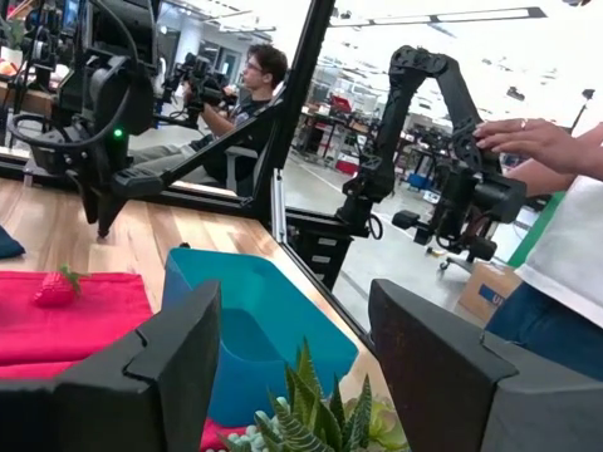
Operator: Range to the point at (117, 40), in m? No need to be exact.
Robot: About 0.44 m from the camera.
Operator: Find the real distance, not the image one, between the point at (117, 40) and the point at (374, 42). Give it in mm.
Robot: My estimate is 4304 mm.
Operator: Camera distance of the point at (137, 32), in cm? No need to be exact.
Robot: 44 cm or so.
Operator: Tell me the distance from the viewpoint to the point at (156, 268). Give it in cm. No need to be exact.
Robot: 51 cm from the camera.
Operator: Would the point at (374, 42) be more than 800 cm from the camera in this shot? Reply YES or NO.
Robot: NO
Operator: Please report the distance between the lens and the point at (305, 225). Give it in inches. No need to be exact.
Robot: The camera is 35 in from the point at (305, 225).
